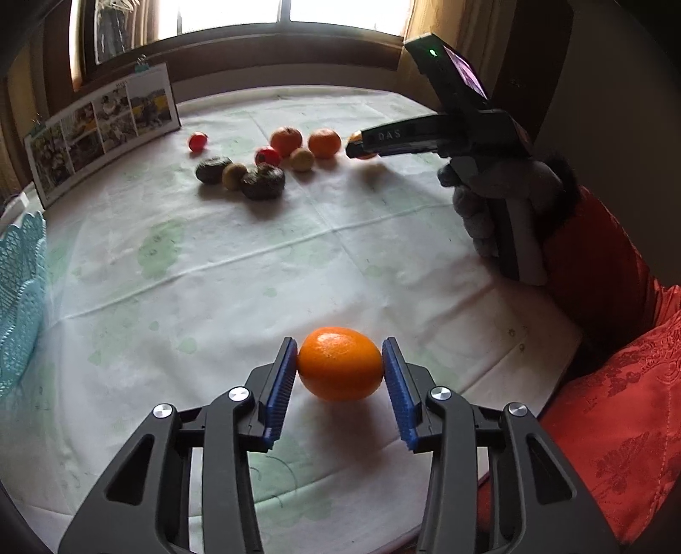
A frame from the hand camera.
Q1. Figure out whether the point at column 224, row 373 or the point at column 304, row 205 is nearer the camera.
A1. point at column 224, row 373

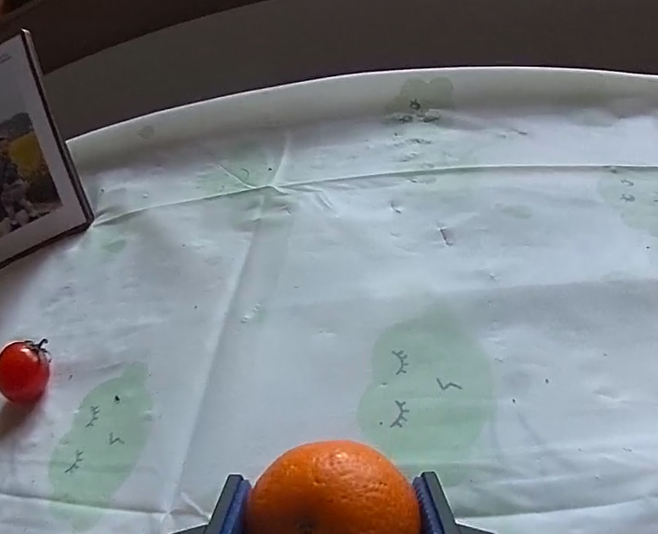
Q2. Figure out whether the point at column 465, row 195 or the point at column 341, row 422 is nearer the camera.
A2. point at column 341, row 422

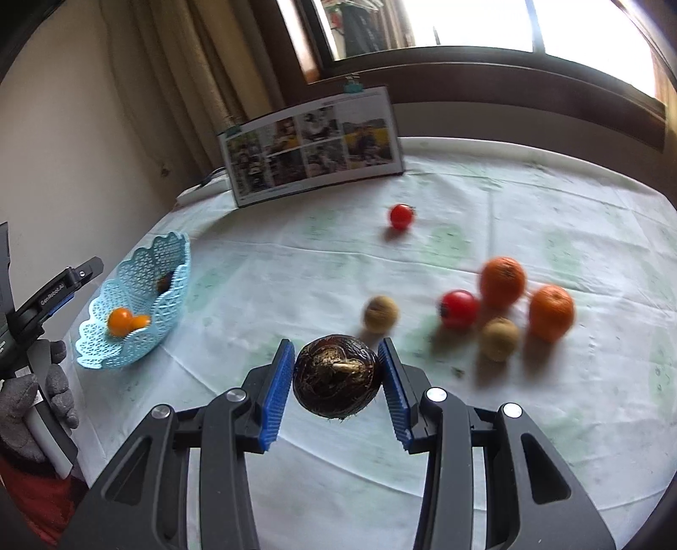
Q3. Figure out whether the point at column 461, row 250 or the point at column 339, row 399 is nearer the camera.
A3. point at column 339, row 399

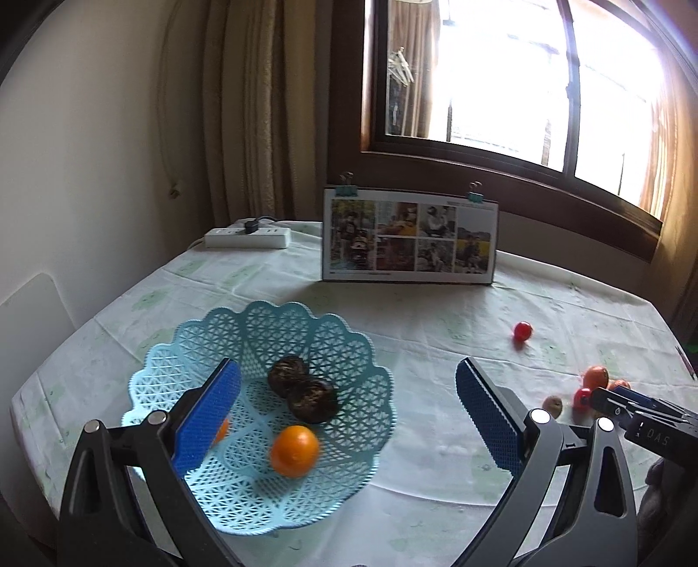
Q4. Figure out whether the point at column 151, row 415 or the point at column 335, row 216 is nearer the camera.
A4. point at column 151, row 415

